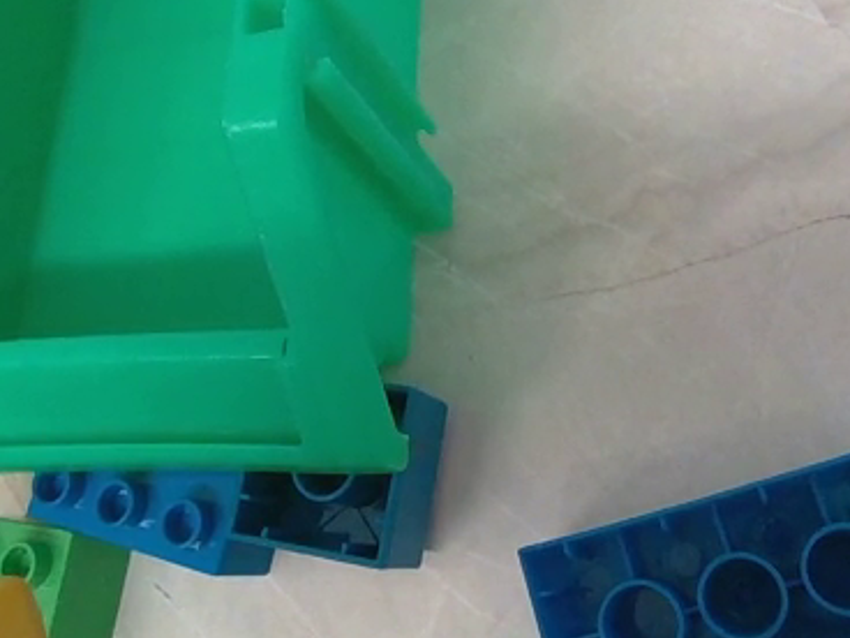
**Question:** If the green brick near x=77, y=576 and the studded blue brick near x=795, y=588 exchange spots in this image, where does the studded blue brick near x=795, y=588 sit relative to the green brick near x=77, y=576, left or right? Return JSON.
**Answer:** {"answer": "left"}

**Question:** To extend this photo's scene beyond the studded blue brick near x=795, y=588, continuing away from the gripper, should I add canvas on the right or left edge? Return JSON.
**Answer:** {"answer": "right"}

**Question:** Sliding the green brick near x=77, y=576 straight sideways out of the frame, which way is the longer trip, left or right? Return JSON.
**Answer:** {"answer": "right"}

